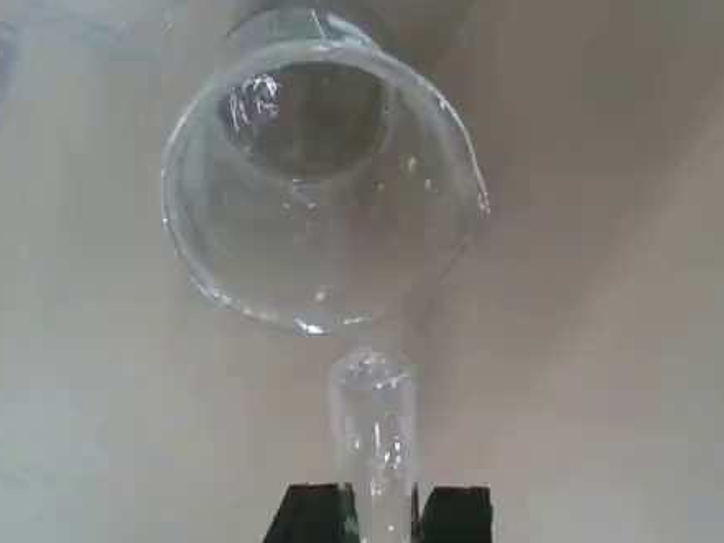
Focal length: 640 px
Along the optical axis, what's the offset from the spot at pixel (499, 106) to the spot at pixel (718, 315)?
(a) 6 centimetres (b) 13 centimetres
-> a
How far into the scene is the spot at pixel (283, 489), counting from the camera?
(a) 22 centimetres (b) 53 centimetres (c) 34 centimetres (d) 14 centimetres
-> c
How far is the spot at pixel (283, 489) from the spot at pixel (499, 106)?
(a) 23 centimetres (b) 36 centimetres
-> a
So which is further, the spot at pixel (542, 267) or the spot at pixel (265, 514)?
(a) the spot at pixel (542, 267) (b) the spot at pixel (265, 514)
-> b
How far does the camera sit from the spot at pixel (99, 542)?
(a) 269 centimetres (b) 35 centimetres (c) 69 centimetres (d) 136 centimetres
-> b
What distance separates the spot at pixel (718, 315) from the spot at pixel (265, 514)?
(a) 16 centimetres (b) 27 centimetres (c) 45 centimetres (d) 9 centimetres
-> b
